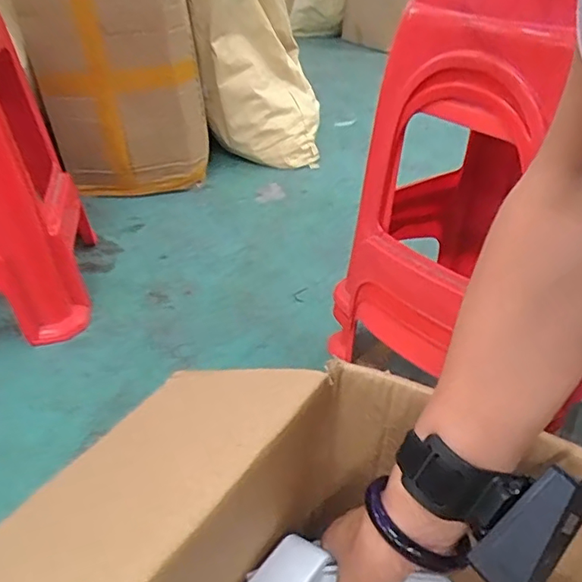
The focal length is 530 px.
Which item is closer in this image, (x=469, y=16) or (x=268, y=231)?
(x=469, y=16)

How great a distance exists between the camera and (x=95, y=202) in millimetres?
1381

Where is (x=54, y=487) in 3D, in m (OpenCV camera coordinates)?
(-0.163, 0.136, 0.371)

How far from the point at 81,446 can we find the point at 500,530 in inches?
23.95

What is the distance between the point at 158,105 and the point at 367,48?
1599 mm

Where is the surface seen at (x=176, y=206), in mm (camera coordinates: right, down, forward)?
(-281, -209, 1351)

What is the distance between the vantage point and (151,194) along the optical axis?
1386mm

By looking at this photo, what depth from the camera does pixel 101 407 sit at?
0.78m

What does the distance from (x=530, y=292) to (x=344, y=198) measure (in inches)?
43.98

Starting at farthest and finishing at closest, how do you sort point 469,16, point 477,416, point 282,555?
point 469,16
point 282,555
point 477,416

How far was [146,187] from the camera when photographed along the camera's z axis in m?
1.38

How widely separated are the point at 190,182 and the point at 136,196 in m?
0.14

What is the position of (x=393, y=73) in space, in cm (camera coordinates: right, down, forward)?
(11.3, -23.8, 59.2)

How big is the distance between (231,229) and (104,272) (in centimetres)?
28.4

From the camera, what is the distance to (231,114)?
1.41 m

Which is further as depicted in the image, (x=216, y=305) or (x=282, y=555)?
(x=216, y=305)

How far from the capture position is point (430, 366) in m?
0.66

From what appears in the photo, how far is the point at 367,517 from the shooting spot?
312mm

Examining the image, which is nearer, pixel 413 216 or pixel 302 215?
pixel 413 216

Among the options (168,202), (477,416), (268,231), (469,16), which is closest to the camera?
(477,416)

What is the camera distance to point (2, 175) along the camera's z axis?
844mm

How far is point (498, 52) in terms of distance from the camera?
52.3 centimetres

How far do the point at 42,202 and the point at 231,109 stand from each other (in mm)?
644
